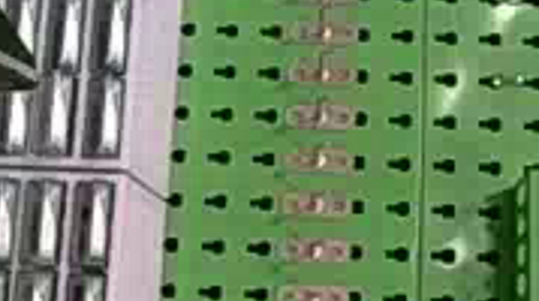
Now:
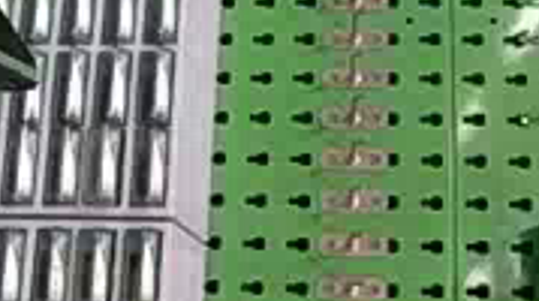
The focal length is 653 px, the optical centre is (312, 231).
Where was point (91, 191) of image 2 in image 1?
[41, 140]
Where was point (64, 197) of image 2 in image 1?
[13, 146]
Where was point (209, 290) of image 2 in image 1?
[168, 248]
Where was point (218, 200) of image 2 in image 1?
[179, 156]
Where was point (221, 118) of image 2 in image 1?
[184, 71]
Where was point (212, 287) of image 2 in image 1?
[171, 245]
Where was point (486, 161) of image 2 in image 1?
[456, 122]
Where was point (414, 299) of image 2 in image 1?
[377, 262]
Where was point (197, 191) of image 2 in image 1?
[154, 143]
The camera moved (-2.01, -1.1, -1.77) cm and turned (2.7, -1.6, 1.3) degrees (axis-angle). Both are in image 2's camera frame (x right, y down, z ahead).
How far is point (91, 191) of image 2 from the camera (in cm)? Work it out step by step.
In image 1: (41, 140)
Lens distortion: small
With the camera's turn undone = (41, 140) rotated by (-2.7, 1.6, -1.3) degrees = (62, 178)
Parallax in x = 62 - 91 = -29 px
Pixels from centre = 62 - 312 = -250 px
Depth = (focal length × move right - pixels from centre × move ahead) / parallax = (653 × (-2.01) - (-250) × (-1.77)) / (-29) = (-1312.53 - 442.5) / (-29) = -1755.03 / (-29) = 60.5 cm
